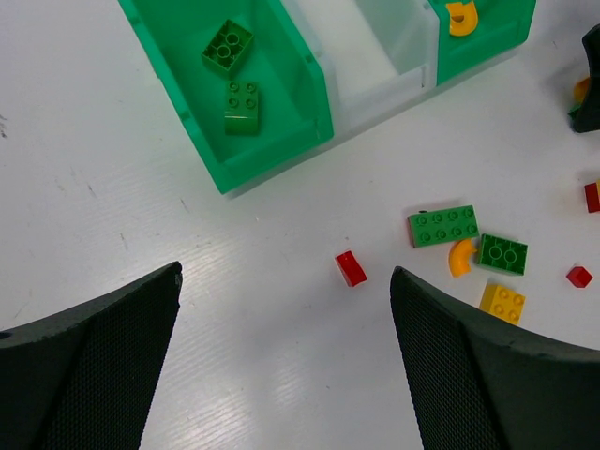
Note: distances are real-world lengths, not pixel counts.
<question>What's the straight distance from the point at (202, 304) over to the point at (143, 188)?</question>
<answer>4.9in.</answer>
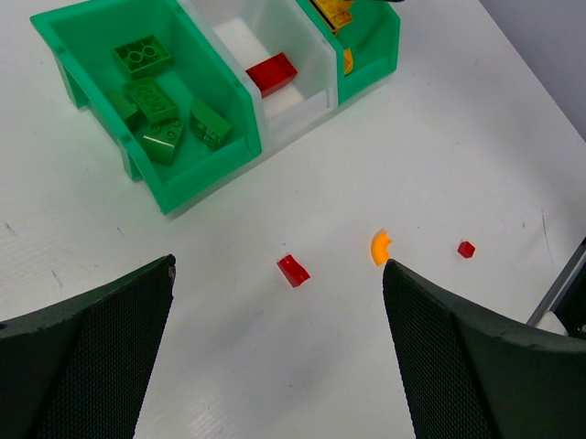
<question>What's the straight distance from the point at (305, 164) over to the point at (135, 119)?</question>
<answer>7.4in.</answer>
